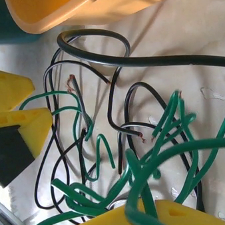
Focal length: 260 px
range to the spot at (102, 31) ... 21.1 centimeters.
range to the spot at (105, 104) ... 23.4 centimeters.
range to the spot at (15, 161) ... 21.9 centimeters.
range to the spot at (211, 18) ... 14.3 centimeters.
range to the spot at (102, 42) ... 22.6 centimeters.
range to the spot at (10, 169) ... 21.9 centimeters.
